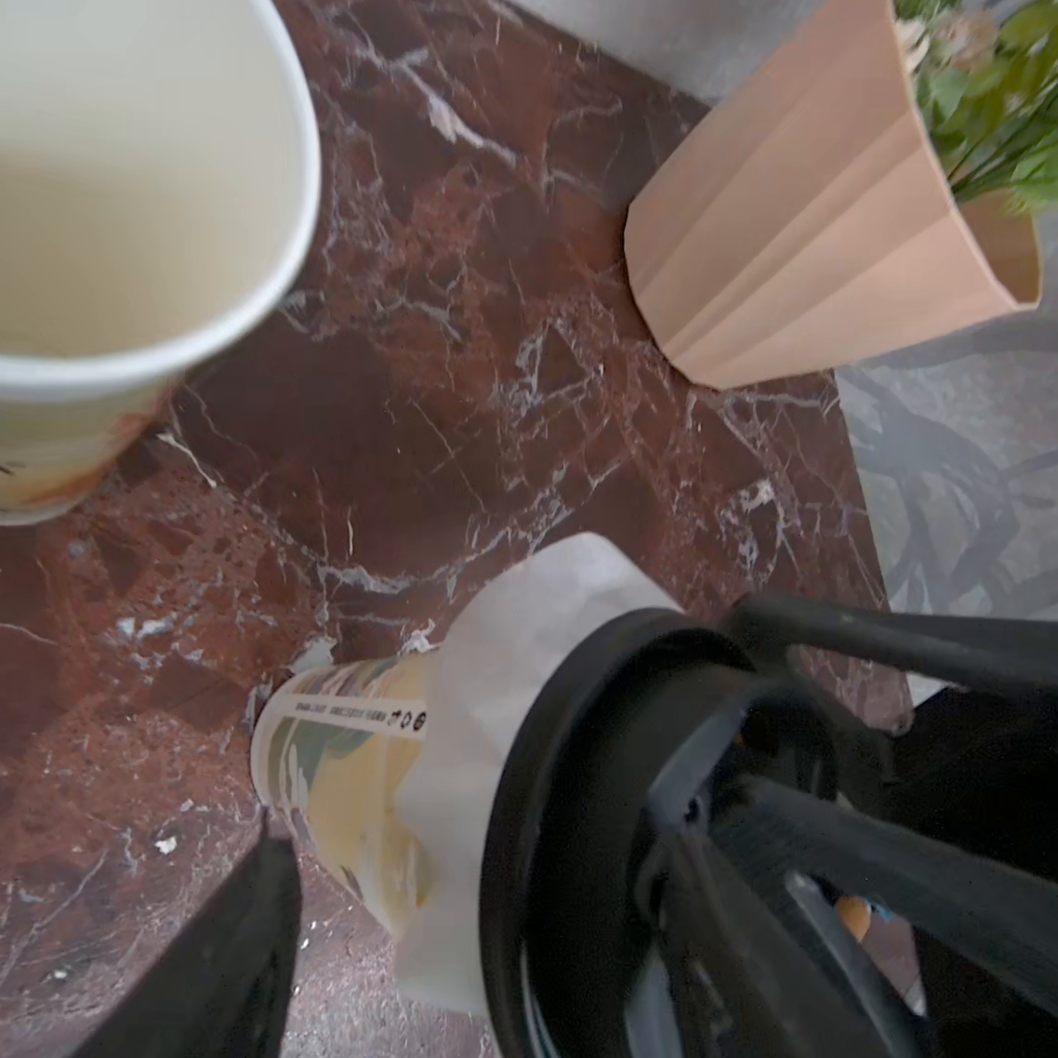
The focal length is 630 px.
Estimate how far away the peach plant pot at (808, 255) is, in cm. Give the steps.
Real size ≈ 17.6 cm
Edge pixels: (630, 271), (930, 143)
Size in pixels = √((930 − 630)² + (271 − 143)²) = 326 px
Distance = focal length × real size / size in pixels = 630 × 17.6 / 326 = 34.0 cm
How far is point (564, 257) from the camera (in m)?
0.406
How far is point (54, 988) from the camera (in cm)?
19.6
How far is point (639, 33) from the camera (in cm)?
49.7
